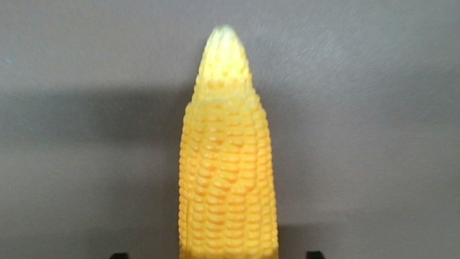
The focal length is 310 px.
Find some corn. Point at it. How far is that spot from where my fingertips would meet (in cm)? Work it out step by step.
Where the fingertips would meet: at (218, 257), depth ≈ 16.4 cm
Corn: at (227, 200), depth ≈ 12.9 cm
Ahead = object depth - fingertip depth = 12.9 - 16.4 = -3.5 cm
Right of the fingertips ≈ 0.6 cm
Down from the fingertips ≈ -3.7 cm
Straight-line distance = sqrt(ahead^2 + right^2 + down^2) = sqrt((-3.5)^2 + 0.6^2 + (-3.7)^2) = 5.1 cm
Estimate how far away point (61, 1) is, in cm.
14.4
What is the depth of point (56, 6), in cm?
14.4
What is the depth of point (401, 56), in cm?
15.5
